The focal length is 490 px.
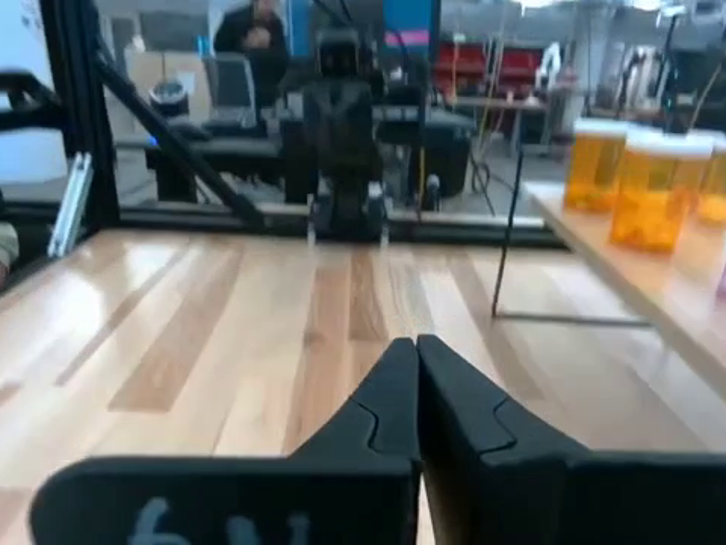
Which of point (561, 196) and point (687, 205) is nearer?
point (687, 205)

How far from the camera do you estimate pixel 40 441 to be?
32.3 cm

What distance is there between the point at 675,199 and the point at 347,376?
0.270 meters

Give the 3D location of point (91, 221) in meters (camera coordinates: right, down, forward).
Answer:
(-0.395, -0.074, 0.708)

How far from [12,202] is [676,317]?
2.873 feet

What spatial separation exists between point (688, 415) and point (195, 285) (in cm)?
49.8

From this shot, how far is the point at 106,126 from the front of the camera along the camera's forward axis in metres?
0.675

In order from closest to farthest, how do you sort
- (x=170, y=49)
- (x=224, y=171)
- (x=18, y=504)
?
(x=18, y=504) → (x=224, y=171) → (x=170, y=49)

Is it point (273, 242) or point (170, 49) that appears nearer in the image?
point (273, 242)

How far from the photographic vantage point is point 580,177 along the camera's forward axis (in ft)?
1.222

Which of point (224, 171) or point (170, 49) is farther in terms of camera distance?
point (170, 49)

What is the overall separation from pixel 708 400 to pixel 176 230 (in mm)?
677

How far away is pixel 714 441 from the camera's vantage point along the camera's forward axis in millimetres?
362

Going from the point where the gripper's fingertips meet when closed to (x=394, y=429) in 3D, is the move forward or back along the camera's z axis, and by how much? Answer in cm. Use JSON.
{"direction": "back", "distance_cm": 4.4}

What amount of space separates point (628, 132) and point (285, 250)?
0.458 m

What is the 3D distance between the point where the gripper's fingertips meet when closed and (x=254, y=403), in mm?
291

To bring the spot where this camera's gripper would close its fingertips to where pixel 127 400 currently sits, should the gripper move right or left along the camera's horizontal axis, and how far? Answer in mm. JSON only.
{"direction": "left", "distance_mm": 189}

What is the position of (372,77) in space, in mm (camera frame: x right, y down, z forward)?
(11, -221, 555)

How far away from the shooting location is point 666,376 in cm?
44.2

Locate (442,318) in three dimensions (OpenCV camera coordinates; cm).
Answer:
(8.5, 4.9, 52.1)

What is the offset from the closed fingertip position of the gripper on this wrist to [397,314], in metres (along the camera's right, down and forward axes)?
(0.026, 0.026, 0.417)

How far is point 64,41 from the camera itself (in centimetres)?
62.0

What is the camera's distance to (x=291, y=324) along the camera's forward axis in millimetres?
492

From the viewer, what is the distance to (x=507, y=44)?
176.75 inches

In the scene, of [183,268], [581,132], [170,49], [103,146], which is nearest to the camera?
[581,132]

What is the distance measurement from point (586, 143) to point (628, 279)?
0.486 ft

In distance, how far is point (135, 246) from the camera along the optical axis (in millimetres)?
670
